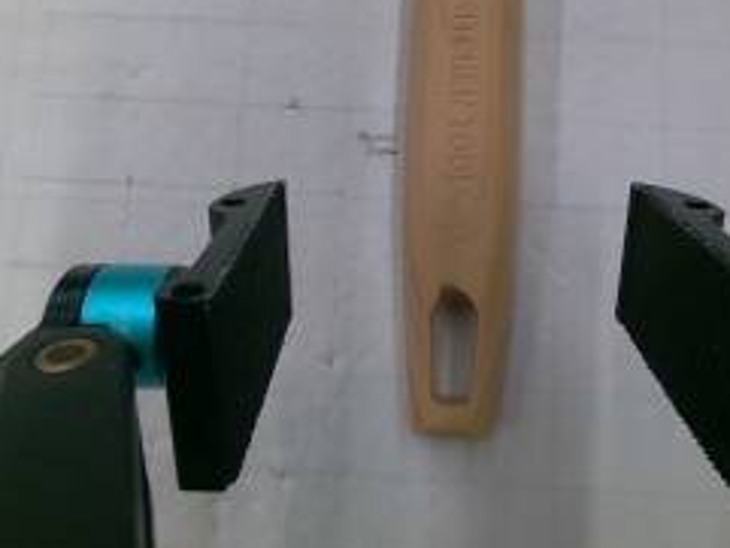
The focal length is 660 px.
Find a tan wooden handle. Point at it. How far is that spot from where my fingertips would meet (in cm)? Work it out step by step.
Where the fingertips would meet: pixel (450, 243), depth ≈ 11.4 cm
Tan wooden handle: pixel (461, 83), depth ≈ 13.0 cm
Forward = object depth - fingertip depth = 13.0 - 11.4 = 1.6 cm
Right of the fingertips ≈ 0.4 cm
Down from the fingertips ≈ -3.1 cm
Distance = sqrt(forward^2 + right^2 + down^2) = sqrt(1.6^2 + 0.4^2 + (-3.1)^2) = 3.5 cm
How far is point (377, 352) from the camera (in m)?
0.140
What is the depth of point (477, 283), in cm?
12.6
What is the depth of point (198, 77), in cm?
15.1
